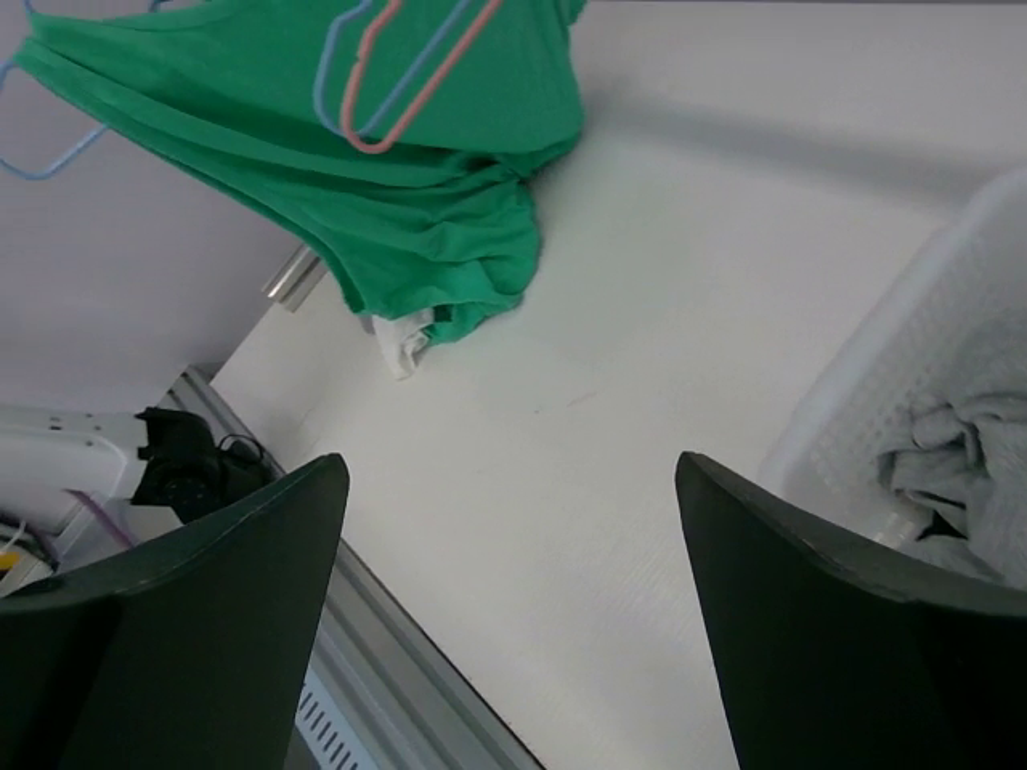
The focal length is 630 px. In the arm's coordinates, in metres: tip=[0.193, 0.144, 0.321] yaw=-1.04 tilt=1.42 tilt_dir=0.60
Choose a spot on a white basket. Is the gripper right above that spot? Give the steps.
White basket: pixel (968, 276)
Where the gripper would land: (740, 643)
Gap right in the picture: about 0.171 m
Gap up in the picture: about 0.175 m
Picture right, in the arm's axes = (cos(yaw), sin(yaw)) = (cos(-1.04), sin(-1.04)) = (0.506, -0.862)
Picture up, in the arm's axes = (-sin(yaw), cos(yaw)) = (0.862, 0.506)
Move = gap right * picture right + gap up * picture up = 0.171 * (0.506, -0.862) + 0.175 * (0.862, 0.506) = (0.237, -0.059) m
New position = tip + move = (0.193, 0.144) + (0.237, -0.059) = (0.430, 0.085) m
Length of the move = sqrt(0.237^2 + (-0.059)^2) = 0.244 m
Lined up (within 0.02 m)? 0.244 >= 0.02, so no
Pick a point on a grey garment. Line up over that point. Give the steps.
Grey garment: pixel (957, 464)
Where the gripper would land: (740, 643)
Gap right in the picture: about 0.137 m
Gap up in the picture: about 0.076 m
Picture right, in the arm's axes = (cos(yaw), sin(yaw)) = (cos(-1.04), sin(-1.04)) = (0.506, -0.862)
Picture up, in the arm's axes = (-sin(yaw), cos(yaw)) = (0.862, 0.506)
Move = gap right * picture right + gap up * picture up = 0.137 * (0.506, -0.862) + 0.076 * (0.862, 0.506) = (0.135, -0.080) m
New position = tip + move = (0.193, 0.144) + (0.135, -0.080) = (0.328, 0.064) m
Length of the move = sqrt(0.135^2 + (-0.080)^2) = 0.157 m
Lined up to begin with (within 0.02 m)? 0.157 >= 0.02, so no
